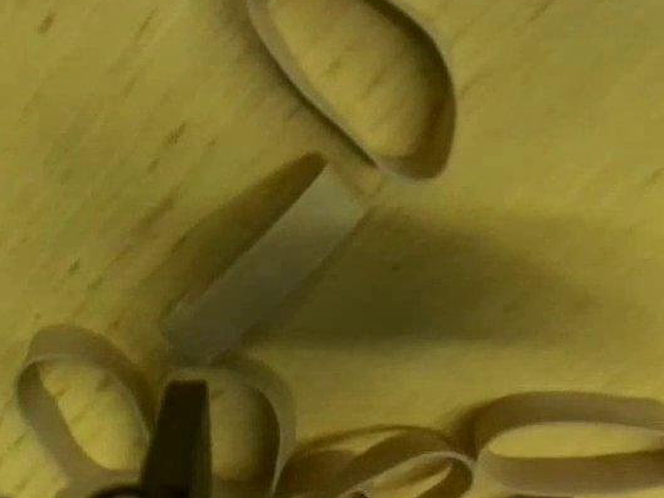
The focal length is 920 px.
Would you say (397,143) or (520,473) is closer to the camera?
(397,143)

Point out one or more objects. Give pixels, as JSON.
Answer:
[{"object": "loose rubber bands", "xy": [266, 269]}]

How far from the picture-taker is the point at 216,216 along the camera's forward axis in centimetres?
20.6

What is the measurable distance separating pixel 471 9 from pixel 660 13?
0.114ft

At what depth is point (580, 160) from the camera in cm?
19.3

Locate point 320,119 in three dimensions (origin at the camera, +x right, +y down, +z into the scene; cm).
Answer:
(-0.2, -2.7, 19.4)

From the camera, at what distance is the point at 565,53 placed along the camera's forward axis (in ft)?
0.60

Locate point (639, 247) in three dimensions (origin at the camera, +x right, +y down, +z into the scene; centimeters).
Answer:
(6.6, 0.0, 20.1)

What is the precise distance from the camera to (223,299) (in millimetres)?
215

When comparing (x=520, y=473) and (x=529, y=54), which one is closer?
(x=529, y=54)

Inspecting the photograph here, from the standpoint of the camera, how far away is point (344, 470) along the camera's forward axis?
226 mm

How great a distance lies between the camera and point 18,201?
0.21m

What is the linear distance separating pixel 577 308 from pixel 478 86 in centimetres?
5.6

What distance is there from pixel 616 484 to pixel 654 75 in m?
0.10

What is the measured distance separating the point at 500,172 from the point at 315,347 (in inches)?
2.36

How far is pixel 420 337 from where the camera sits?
0.21 m

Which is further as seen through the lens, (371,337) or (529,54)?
(371,337)

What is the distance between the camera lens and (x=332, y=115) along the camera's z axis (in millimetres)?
187
